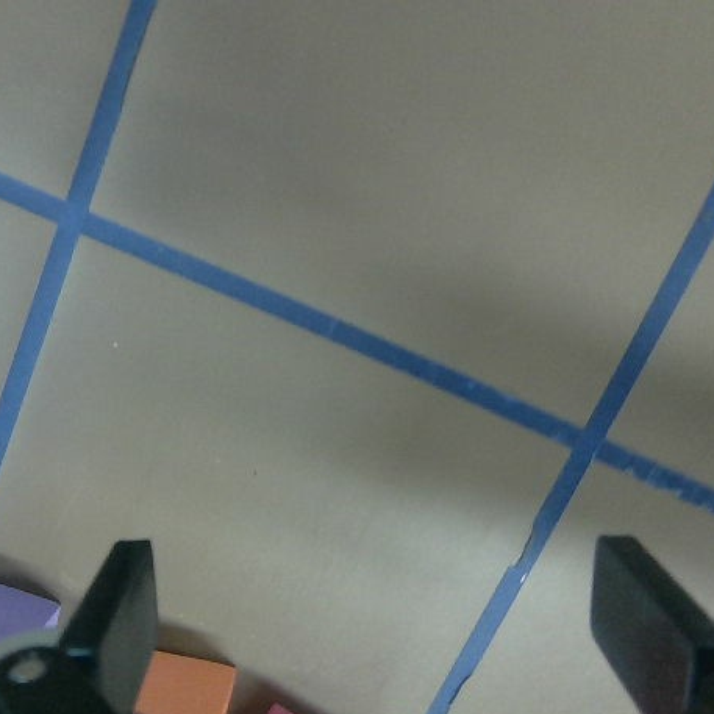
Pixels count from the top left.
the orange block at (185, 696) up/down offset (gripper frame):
Down 5.3 in.
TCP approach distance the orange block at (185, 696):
5.4 in.
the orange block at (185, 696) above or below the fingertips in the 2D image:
Below.
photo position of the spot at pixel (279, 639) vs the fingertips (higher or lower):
Lower.
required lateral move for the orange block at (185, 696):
Left.
